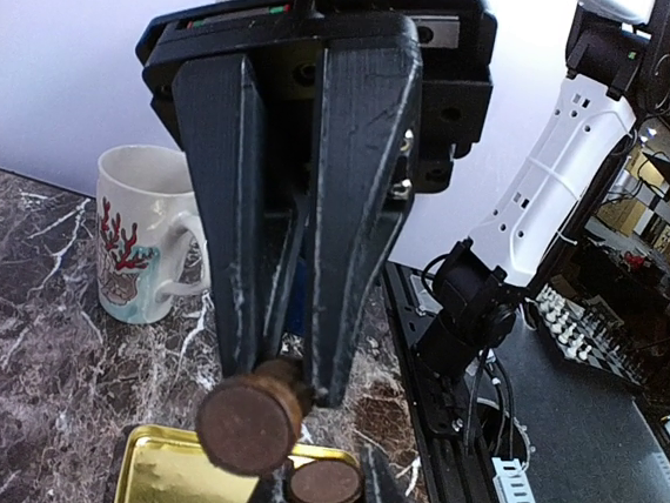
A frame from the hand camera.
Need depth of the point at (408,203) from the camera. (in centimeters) Approx. 12.6 cm.
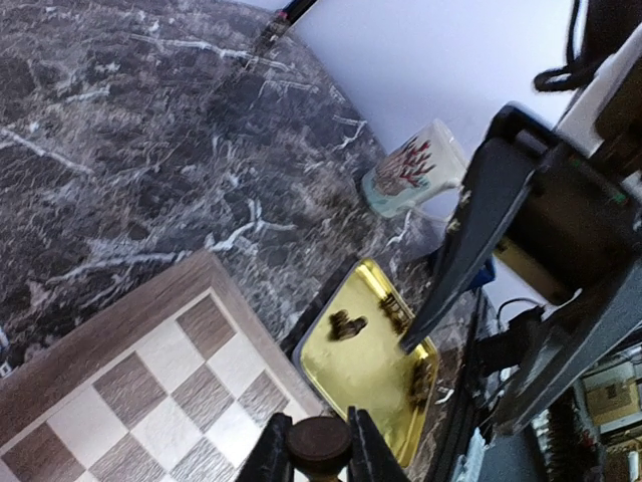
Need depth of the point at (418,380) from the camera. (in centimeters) Approx. 36.5 cm.
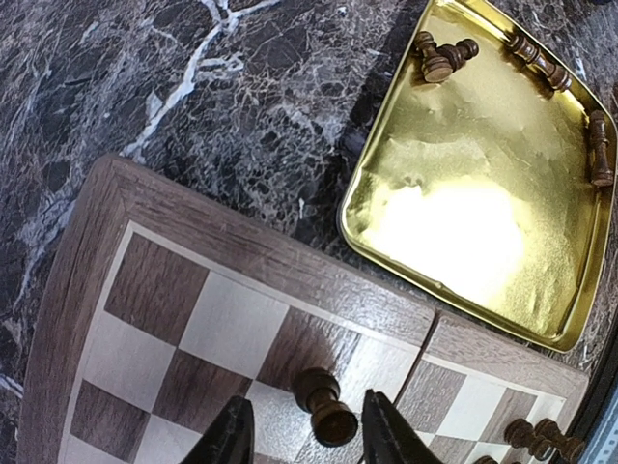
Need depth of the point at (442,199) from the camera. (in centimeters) Approx. 15.0 cm.
